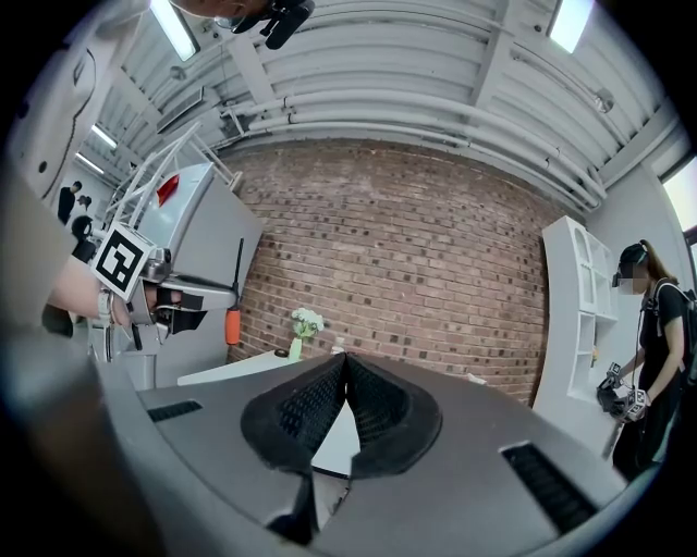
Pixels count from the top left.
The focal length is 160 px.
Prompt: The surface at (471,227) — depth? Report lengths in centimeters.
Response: Its depth is about 93.8 cm.

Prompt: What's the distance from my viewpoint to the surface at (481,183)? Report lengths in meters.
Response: Looks like 1.009 m.

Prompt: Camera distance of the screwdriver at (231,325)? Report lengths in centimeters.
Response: 21.4 cm from the camera.

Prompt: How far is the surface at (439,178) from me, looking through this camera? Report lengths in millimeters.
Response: About 1049 mm from the camera.

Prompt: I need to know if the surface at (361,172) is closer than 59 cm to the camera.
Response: No.

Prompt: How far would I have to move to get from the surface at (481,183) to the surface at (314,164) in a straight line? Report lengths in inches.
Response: Estimated: 54.3 in.

